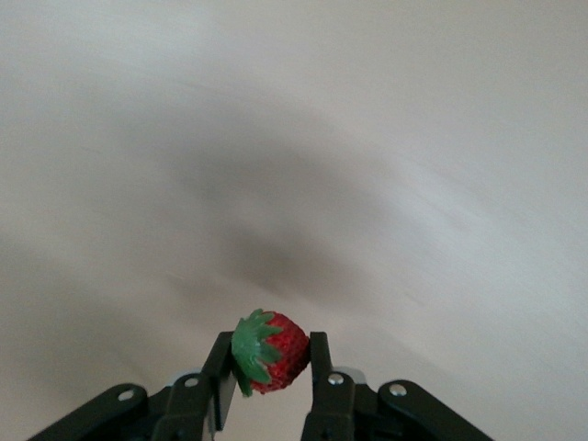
the strawberry at column 270, row 348 width (real): 1.2 inches.
the strawberry at column 270, row 348 depth from viewpoint: 5.3 inches.
